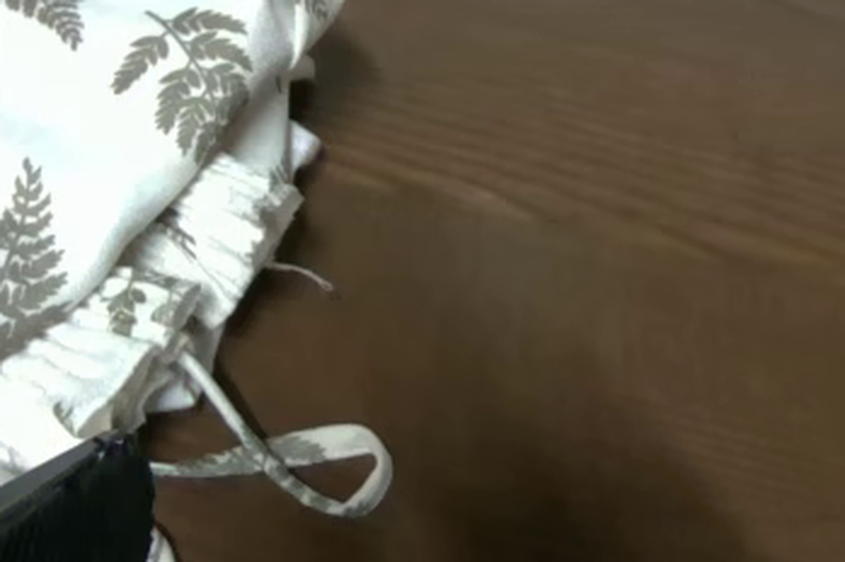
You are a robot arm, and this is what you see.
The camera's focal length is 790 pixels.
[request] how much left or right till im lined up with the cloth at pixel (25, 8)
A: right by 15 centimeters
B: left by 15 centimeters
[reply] B
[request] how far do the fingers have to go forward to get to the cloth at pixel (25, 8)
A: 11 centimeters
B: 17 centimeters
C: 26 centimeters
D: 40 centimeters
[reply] B
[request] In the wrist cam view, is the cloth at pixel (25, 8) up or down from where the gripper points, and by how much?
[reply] up by 2 centimeters
